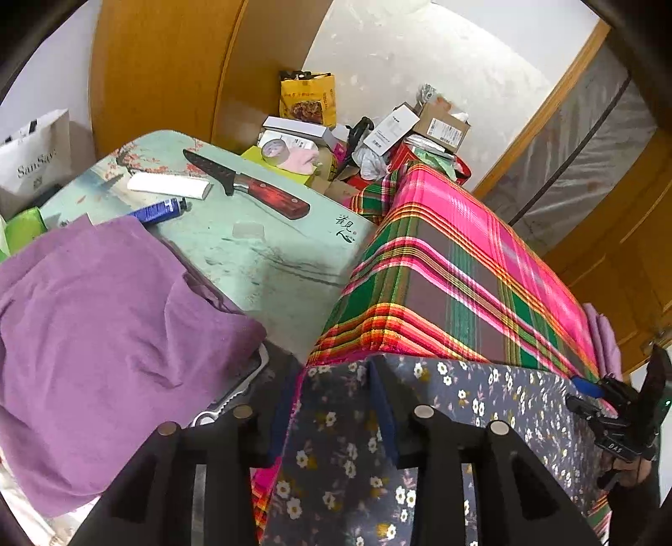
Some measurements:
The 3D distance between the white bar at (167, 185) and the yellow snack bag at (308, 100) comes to seven hundred ninety-one millimetres.
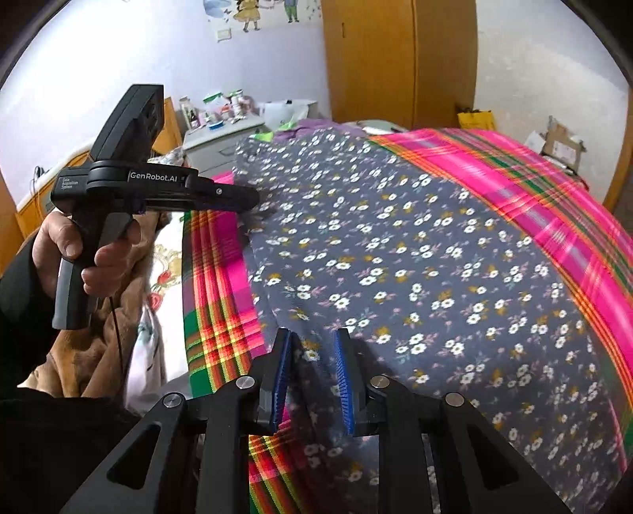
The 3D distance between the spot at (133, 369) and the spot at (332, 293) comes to four hundred seventy-nine millimetres.
